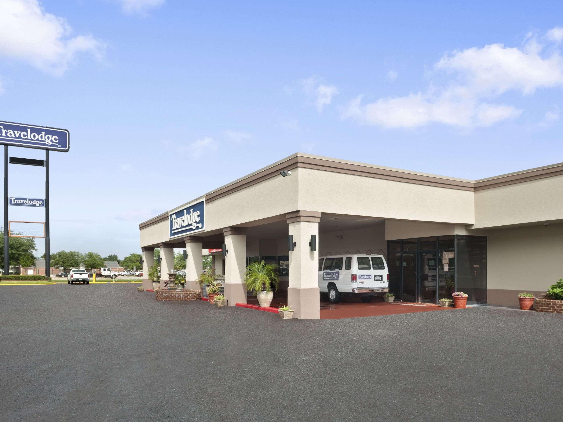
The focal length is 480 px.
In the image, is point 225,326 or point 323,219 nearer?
point 225,326

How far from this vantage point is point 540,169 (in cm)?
1691

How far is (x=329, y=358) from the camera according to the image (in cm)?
963

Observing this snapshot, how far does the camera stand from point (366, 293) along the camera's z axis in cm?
1993

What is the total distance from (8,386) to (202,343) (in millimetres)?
4272

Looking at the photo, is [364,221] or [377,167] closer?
[377,167]

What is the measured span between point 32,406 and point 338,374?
15.9 feet

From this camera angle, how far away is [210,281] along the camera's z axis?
891 inches

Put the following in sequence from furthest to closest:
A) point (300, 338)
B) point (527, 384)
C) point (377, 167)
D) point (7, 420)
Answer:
1. point (377, 167)
2. point (300, 338)
3. point (527, 384)
4. point (7, 420)

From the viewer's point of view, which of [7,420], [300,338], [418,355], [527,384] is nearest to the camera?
[7,420]

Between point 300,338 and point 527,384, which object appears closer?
point 527,384

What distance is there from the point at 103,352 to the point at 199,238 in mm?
15912

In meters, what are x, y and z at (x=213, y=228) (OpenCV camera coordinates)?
(-3.17, 0.79, 22.18)

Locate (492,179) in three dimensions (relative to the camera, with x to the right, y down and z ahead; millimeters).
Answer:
(8276, -1242, 18657)

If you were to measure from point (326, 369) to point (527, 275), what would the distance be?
1280 centimetres

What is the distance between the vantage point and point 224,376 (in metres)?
8.32

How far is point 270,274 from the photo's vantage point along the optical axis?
61.5ft

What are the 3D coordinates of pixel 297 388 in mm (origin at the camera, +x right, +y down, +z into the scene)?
(252, 2815, 7564)

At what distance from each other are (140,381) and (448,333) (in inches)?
311

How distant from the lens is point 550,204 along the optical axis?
1655 centimetres

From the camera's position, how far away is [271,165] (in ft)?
55.6

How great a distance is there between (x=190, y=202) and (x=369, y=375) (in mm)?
18643

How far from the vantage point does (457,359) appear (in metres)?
9.36
